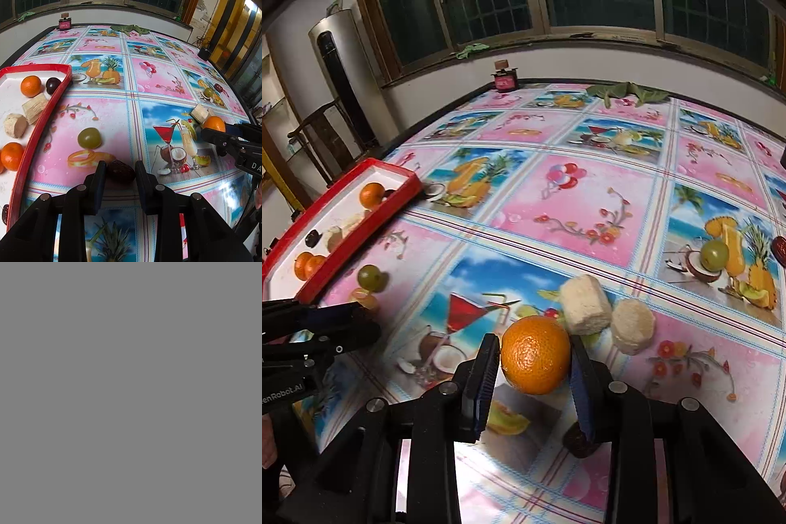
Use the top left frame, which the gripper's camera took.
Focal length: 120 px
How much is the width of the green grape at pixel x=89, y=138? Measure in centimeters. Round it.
3 centimeters wide.
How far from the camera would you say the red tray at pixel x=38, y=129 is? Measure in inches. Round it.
That's 5 inches.
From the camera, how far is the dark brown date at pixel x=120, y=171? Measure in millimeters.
It's roughly 111 millimeters from the lens.
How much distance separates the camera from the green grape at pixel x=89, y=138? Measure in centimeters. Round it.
Somewhere near 13 centimeters.
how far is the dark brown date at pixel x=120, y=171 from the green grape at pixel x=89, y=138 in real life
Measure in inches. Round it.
Around 2 inches.
